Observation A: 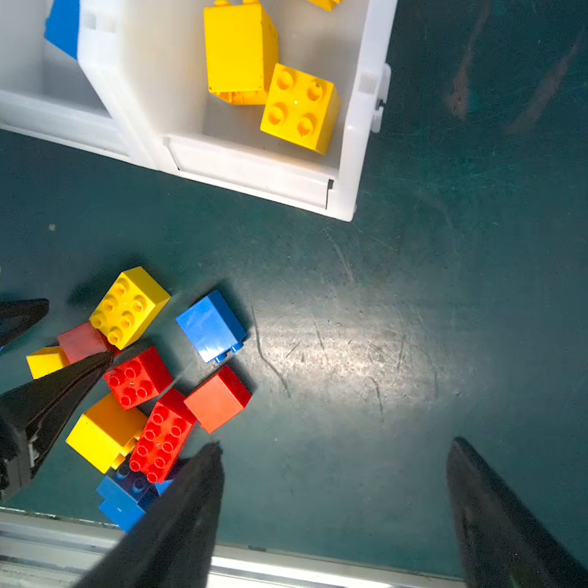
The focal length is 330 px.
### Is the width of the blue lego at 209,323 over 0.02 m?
yes

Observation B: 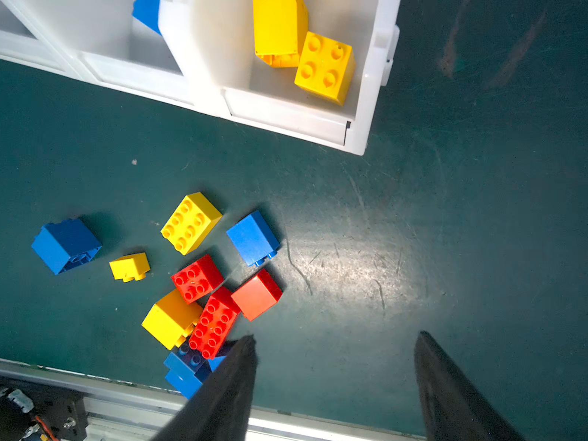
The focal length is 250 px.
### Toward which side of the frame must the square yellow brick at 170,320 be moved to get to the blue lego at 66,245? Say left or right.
left

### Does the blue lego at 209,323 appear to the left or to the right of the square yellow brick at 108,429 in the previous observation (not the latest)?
right

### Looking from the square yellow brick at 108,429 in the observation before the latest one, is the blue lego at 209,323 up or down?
up

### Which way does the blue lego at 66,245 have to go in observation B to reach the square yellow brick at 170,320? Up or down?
down

